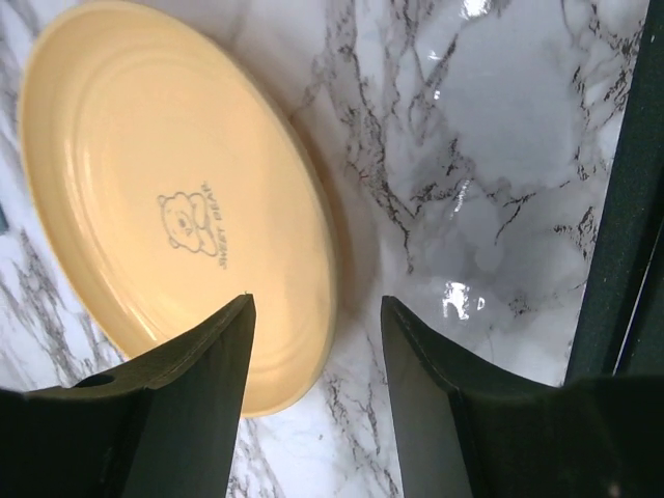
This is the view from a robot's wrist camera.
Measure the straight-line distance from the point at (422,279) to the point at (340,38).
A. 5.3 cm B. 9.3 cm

B. 9.3 cm

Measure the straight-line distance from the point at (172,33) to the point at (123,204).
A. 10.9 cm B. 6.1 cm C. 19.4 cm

A. 10.9 cm

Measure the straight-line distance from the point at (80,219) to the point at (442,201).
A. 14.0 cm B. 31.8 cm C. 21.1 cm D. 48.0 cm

C. 21.1 cm

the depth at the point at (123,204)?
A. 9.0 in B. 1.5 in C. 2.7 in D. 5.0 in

A. 9.0 in

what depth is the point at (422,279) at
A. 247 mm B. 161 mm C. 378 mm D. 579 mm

B. 161 mm

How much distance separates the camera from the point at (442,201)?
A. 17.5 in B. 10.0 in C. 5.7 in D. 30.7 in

C. 5.7 in

